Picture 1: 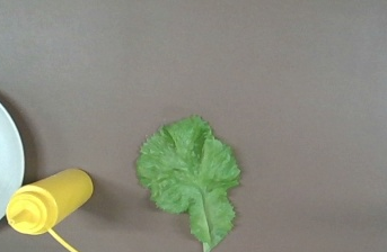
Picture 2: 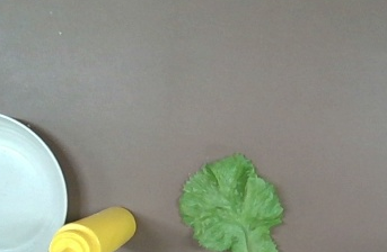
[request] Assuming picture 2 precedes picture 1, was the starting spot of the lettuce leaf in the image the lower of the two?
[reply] yes
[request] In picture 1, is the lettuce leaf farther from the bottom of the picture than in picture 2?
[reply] yes
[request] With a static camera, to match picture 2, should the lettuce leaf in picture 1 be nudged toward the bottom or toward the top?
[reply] toward the bottom
